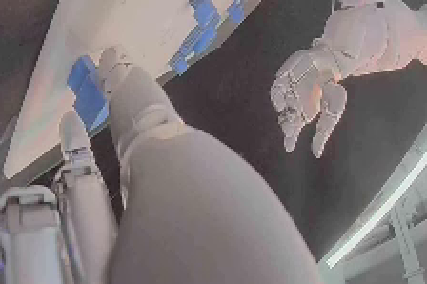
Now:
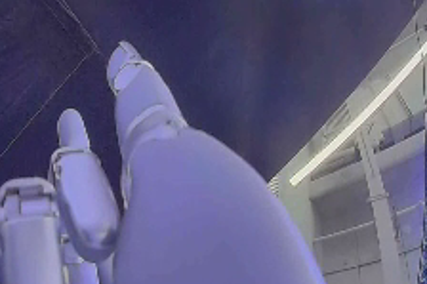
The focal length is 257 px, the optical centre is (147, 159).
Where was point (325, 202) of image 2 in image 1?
[360, 283]
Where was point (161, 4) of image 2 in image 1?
[223, 104]
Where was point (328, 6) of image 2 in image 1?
[369, 100]
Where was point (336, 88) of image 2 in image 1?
[376, 175]
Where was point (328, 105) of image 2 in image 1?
[369, 192]
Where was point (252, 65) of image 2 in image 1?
[302, 160]
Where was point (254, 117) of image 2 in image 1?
[302, 207]
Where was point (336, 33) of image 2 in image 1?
[376, 124]
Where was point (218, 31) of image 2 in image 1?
[272, 129]
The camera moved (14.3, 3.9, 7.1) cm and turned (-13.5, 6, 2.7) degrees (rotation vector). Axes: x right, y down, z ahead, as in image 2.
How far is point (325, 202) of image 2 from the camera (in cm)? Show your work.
Match in image 1: (360, 283)
Lens distortion: too large to triangulate
Depth by eye ≈ 271.5 cm
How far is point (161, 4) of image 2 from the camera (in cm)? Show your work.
Match in image 1: (223, 104)
Lens distortion: too large to triangulate
Depth by eye ≈ 91.7 cm
